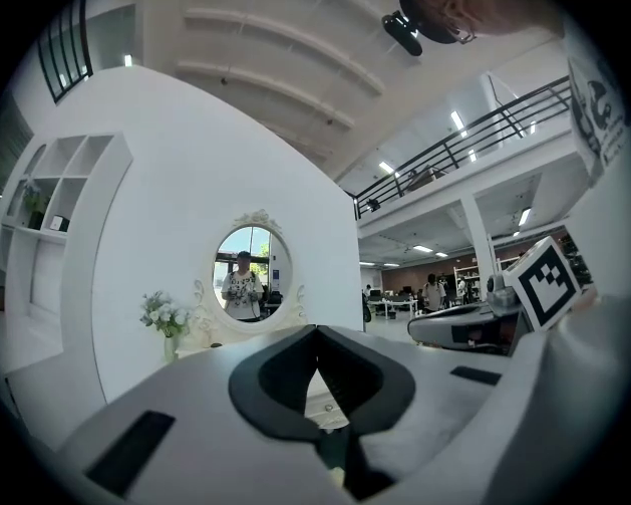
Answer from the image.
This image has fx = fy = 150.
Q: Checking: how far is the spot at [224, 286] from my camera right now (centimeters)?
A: roughly 74.0 centimeters
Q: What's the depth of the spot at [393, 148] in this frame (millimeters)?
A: roughly 3925 millimeters
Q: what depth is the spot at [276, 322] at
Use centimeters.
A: roughly 80.8 centimeters
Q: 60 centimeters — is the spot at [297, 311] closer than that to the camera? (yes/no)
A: no
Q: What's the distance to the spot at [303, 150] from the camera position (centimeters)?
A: roughly 471.7 centimeters
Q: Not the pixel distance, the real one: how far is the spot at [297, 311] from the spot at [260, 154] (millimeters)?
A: roughly 1170 millimeters
